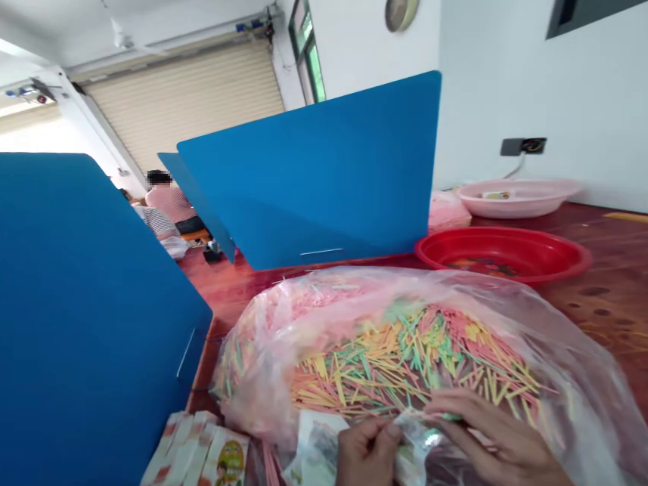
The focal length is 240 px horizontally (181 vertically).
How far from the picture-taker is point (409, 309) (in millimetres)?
557

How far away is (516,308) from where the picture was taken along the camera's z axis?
0.512m

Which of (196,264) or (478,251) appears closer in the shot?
(478,251)

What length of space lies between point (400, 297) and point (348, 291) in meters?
0.109

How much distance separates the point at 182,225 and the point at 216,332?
6.804ft

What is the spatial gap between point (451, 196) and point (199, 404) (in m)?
1.195

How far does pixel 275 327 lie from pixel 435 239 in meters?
0.566

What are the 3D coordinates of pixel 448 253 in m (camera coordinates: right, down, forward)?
(0.357, 0.041, 0.802)

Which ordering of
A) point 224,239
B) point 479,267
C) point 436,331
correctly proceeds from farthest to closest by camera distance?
point 224,239 > point 479,267 > point 436,331

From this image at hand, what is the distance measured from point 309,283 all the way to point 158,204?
2.042 m

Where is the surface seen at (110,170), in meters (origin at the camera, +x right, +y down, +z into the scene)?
(-4.116, -1.892, 3.810)

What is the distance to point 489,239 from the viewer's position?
79.0cm

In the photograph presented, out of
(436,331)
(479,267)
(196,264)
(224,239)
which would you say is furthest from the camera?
(196,264)

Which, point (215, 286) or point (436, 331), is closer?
point (436, 331)

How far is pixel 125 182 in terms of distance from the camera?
4.259 meters

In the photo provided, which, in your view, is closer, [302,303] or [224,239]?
[302,303]

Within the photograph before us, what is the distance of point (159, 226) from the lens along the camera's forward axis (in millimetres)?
1198

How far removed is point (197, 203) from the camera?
725 millimetres

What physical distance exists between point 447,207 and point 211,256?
98.4cm

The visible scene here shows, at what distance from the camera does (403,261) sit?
893 millimetres

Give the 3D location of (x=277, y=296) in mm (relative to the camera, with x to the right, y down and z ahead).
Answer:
(-119, 181, 588)

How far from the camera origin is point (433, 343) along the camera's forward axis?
51.8cm

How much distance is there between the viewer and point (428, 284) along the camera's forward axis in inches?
21.78
